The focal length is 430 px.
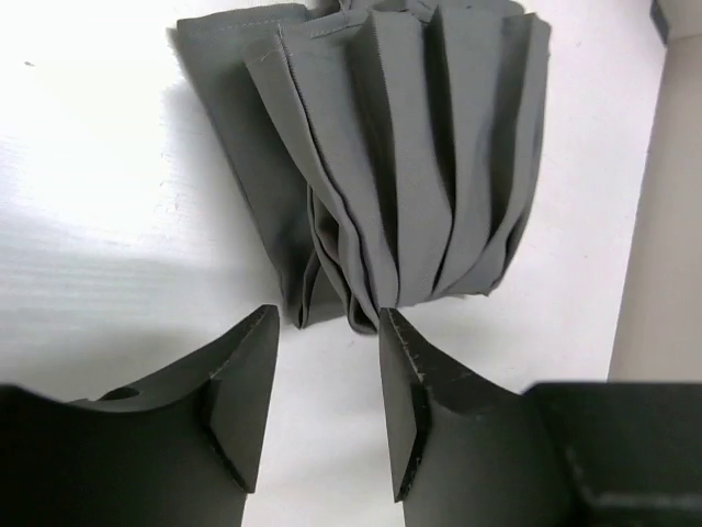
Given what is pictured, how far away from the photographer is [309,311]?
0.254m

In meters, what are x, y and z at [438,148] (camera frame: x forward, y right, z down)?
(0.235, 0.052, -0.065)

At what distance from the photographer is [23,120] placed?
6.25 inches

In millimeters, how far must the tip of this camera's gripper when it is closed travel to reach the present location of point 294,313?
104

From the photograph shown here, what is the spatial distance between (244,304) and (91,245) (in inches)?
3.14

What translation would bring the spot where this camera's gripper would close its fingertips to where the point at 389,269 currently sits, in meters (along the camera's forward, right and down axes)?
(0.071, 0.029, -0.016)

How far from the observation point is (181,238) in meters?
0.205

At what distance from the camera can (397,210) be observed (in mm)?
213

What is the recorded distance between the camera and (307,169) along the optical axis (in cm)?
18.7

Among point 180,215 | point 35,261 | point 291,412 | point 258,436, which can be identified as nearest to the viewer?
point 258,436

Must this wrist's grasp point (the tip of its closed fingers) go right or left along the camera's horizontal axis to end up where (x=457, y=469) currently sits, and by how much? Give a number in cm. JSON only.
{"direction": "right", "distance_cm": 2.1}

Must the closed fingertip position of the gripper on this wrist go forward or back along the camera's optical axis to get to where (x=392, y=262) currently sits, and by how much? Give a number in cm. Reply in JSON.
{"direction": "forward", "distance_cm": 7.2}

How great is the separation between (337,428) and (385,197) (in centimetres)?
16.5

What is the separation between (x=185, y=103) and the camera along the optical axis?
0.197 metres

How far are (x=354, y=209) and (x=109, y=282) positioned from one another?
11.3cm

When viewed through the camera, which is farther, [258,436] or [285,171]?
[285,171]

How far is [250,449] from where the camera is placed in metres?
0.122

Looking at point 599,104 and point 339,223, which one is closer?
point 339,223

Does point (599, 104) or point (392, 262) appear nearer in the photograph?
point (392, 262)

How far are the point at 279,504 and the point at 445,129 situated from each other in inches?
9.73

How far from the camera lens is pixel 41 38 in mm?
159

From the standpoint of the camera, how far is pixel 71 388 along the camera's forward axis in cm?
18.2

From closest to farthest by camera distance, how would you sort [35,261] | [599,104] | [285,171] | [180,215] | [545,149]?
[35,261], [180,215], [285,171], [545,149], [599,104]

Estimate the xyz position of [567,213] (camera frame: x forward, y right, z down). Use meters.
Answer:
(0.497, 0.261, -0.063)

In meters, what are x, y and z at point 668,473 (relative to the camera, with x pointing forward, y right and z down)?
(0.030, 0.023, 0.015)

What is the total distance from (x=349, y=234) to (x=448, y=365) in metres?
0.110

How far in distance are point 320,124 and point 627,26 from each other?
58.7 centimetres
